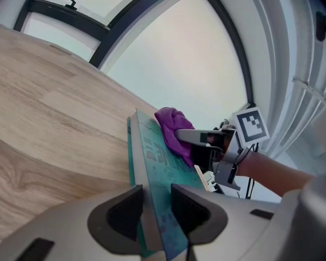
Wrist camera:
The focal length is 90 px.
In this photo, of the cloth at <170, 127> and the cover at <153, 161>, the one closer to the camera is the cover.
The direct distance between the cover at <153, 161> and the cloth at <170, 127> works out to 100mm.
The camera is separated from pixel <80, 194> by 56mm.
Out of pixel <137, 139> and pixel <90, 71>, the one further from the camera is pixel <90, 71>.
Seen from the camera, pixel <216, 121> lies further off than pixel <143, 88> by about 485mm.
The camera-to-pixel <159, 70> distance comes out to 714mm.
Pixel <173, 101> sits 924mm from the camera.
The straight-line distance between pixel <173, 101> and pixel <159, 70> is 317mm.
